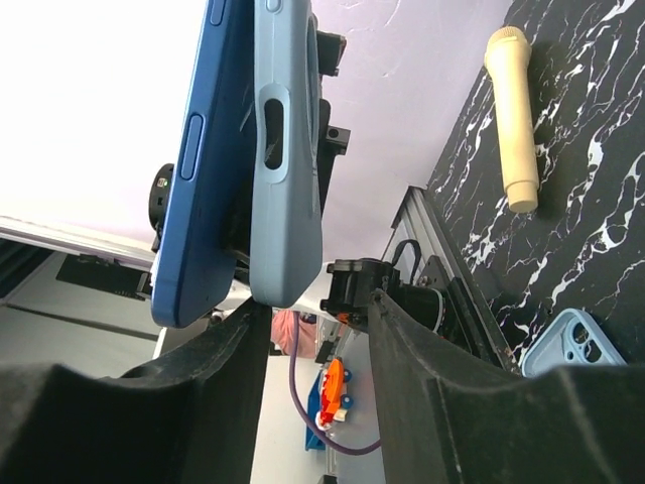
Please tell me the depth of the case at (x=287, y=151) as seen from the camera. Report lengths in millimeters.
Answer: 104 mm
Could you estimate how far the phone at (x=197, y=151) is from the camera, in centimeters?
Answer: 10.1 cm
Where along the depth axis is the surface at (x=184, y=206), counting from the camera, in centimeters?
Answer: 10.2 cm
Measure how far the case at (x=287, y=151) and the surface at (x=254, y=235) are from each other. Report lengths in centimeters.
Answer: 2.4 cm
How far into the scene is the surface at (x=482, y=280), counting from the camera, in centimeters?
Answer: 44.0 cm
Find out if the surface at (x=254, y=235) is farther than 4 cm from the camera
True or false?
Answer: true
